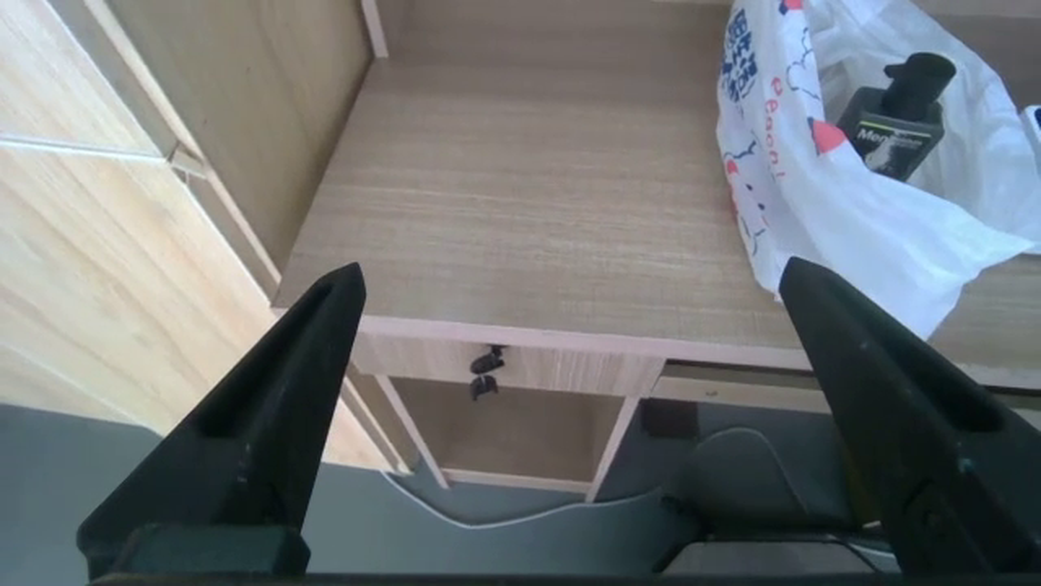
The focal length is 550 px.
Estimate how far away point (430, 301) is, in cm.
41.1
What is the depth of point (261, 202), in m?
0.44
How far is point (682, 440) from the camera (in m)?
1.06
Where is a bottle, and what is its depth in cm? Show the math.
Position in the image: (890, 122)
Endpoints: (877, 88), (939, 139)
Span in pixels = √((939 − 877)² + (139 − 88)²) = 80 px
Real span ≈ 5.5 cm
Depth = focal length × real span ÷ span in pixels = 550 × 5.5 ÷ 80 = 37.8 cm
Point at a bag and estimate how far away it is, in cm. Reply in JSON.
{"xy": [908, 241], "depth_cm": 31.6}
